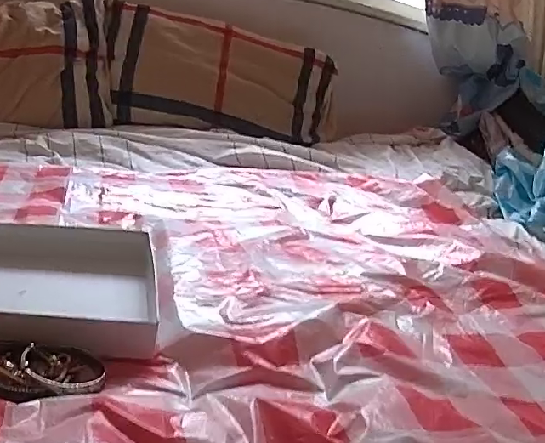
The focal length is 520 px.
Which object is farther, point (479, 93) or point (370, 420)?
point (479, 93)

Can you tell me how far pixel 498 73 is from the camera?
1.481 m

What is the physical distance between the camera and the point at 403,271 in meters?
0.633

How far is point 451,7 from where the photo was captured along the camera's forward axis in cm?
139.4

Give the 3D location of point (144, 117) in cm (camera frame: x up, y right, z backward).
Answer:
(25.0, -29.1, -120.0)

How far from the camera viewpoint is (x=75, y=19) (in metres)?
1.138

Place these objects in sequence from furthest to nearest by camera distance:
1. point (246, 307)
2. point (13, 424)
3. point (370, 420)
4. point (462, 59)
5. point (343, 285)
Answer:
point (462, 59) > point (343, 285) > point (246, 307) > point (370, 420) > point (13, 424)

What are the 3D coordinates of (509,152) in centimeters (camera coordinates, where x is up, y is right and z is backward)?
(19.7, 62.2, -125.2)

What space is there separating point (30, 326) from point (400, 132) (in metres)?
1.372

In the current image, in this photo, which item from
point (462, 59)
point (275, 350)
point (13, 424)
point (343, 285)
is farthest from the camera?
point (462, 59)

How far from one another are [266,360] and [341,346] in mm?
72

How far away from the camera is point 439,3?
4.596 feet

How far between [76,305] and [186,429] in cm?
20.9

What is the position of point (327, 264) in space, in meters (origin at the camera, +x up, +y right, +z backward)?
(-0.048, 0.065, -0.610)

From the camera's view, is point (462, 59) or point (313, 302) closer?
point (313, 302)

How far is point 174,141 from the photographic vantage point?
1092 millimetres

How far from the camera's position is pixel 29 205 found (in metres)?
0.676

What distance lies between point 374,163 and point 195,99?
44.1 cm

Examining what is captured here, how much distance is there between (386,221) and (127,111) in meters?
0.677

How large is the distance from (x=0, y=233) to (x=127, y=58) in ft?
2.617

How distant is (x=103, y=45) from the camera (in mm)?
1175

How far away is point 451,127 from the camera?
5.057 feet

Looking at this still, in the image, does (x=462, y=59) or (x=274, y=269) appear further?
(x=462, y=59)
